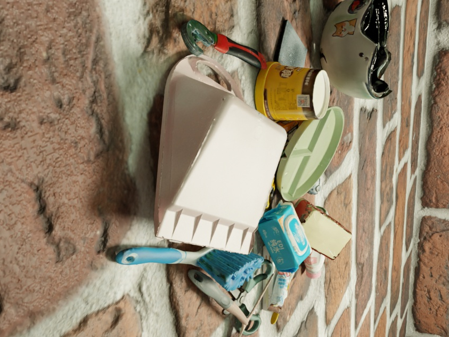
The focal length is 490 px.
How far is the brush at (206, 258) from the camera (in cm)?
75.8
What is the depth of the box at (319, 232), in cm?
114.1
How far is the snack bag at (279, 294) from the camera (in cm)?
106.3
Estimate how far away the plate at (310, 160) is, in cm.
106.0
